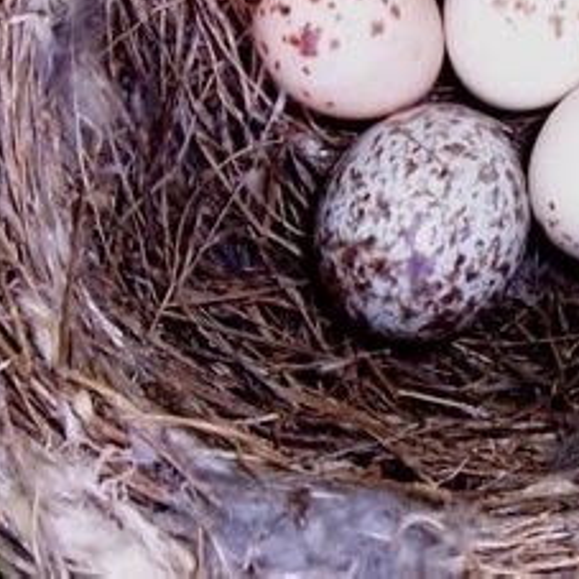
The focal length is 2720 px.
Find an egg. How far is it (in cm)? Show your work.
Location: (424, 223)
Opposite edges: (371, 330), (478, 113)
Size in pixels = sqrt((478 - 371)^2 + (330 - 113)^2) = 242 px
Physical size ≈ 2.0 cm
Depth = focal length * physical size / size in pixels = 2720 * 2.0 / 242 = 22.5 cm
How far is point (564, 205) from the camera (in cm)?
22.4
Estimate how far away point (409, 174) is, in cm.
22.2
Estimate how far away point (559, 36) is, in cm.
22.5
